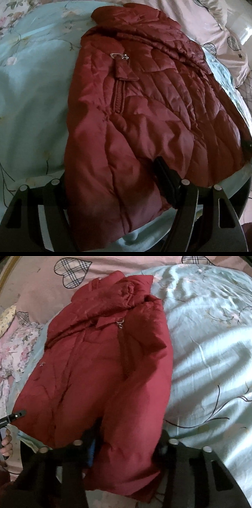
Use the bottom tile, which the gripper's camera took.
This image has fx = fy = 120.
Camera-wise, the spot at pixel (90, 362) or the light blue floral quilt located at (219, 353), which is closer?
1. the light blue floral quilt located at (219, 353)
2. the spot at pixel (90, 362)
1
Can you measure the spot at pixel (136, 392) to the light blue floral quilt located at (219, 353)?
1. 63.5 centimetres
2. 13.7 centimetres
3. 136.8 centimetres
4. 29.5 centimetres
2
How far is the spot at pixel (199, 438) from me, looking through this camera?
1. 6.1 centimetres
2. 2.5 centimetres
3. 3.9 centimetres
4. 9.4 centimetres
4
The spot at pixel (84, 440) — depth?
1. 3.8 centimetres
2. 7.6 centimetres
2
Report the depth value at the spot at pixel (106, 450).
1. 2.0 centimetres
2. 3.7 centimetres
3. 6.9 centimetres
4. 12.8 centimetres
3
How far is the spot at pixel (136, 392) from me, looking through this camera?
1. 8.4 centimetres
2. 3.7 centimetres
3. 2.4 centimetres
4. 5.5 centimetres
1
